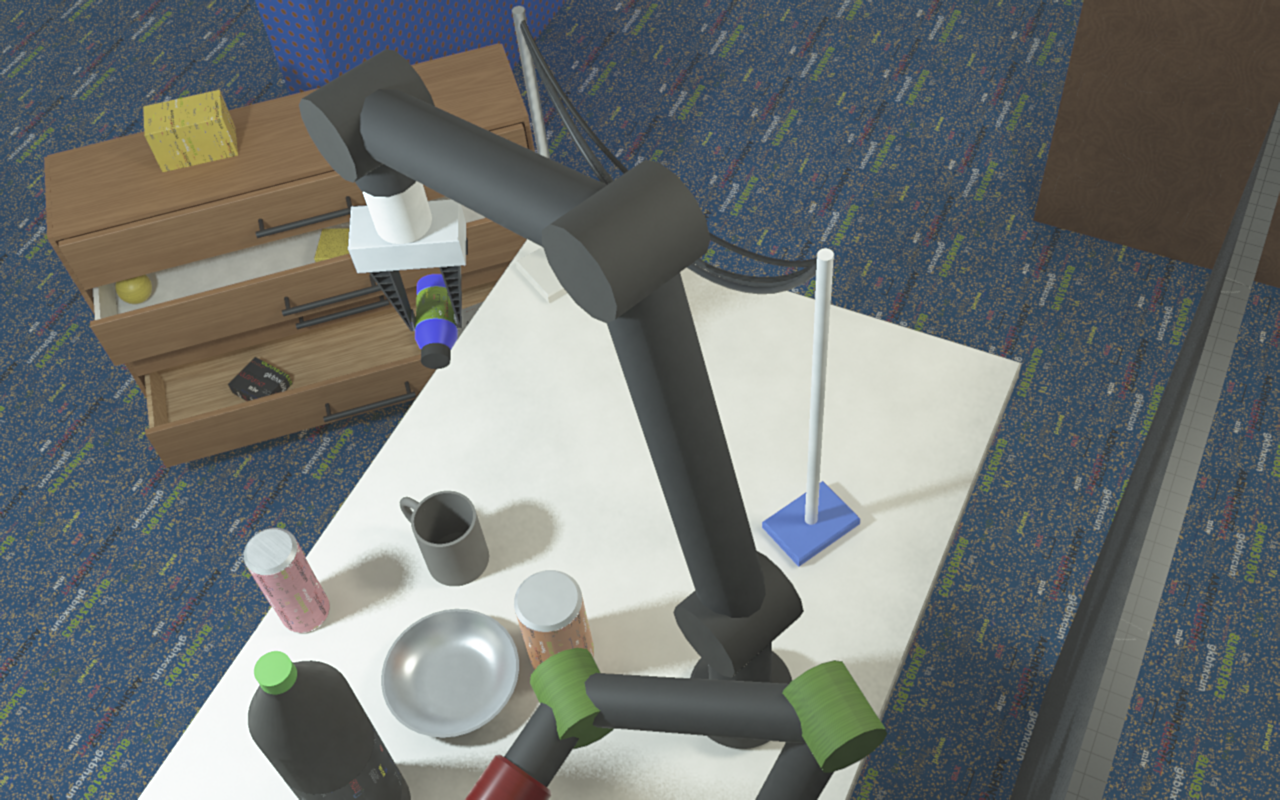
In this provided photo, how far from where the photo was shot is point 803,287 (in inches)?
103.64

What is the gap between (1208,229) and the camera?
2510 millimetres

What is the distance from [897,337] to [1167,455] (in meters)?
0.61

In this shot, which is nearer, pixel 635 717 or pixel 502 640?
pixel 635 717

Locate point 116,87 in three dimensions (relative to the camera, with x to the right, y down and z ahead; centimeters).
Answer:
(-121.1, -72.3, 314.2)

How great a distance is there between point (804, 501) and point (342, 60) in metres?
1.44

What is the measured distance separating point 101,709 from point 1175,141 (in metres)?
2.07

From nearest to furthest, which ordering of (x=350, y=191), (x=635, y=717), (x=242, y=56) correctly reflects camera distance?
(x=635, y=717) → (x=350, y=191) → (x=242, y=56)

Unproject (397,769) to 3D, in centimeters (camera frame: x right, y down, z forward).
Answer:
(-22.8, 34.7, 127.5)

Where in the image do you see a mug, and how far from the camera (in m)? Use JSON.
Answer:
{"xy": [444, 527], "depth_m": 1.470}

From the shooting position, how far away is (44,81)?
10.415ft

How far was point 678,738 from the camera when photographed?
4.365 ft

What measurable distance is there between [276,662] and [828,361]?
0.77 m

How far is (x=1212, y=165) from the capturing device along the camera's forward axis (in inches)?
94.42

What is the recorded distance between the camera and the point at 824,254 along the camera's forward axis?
1.11 metres

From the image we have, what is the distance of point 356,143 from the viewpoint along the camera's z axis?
1.09 metres

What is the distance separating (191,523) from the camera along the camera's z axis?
2.41m
